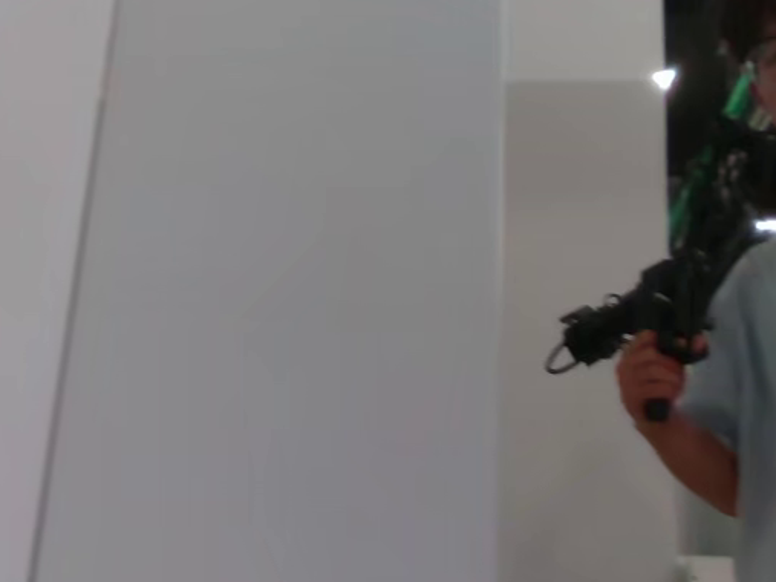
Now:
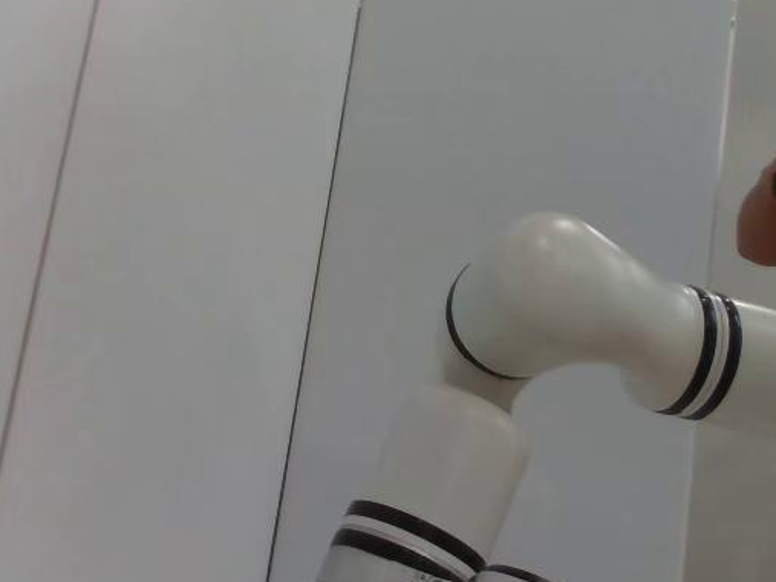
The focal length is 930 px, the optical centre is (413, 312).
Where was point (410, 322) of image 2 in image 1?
[178, 448]
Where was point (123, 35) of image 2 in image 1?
out of view
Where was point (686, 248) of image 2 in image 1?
[474, 348]
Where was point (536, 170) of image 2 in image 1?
[313, 270]
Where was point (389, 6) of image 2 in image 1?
[137, 94]
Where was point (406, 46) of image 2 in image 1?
[159, 137]
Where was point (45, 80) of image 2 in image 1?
out of view
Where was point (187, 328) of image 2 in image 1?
out of view
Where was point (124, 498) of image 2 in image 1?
out of view
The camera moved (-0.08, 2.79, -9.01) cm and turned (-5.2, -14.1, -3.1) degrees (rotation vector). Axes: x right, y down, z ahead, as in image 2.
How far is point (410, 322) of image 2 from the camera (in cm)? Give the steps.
In image 1: (178, 448)
Lens distortion: small
Without the rotation = (178, 448) rotated by (5.2, 14.1, 3.1) degrees = (408, 353)
Parallax in y = 353 - 322 = 31 px
Pixels from centre = 353 - 312 = 41 px
Depth = (focal length · move down - pixels from centre · move ahead) / parallax = (930 · 2.79 - 41 · (-9.01)) / 31 = (2594.7 - (-369.41)) / 31 = 2964.11 / 31 = 95.6 cm
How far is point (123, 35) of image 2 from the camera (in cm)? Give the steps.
In image 1: out of view, so can't triangulate
Depth by eye ≈ 64.0 cm
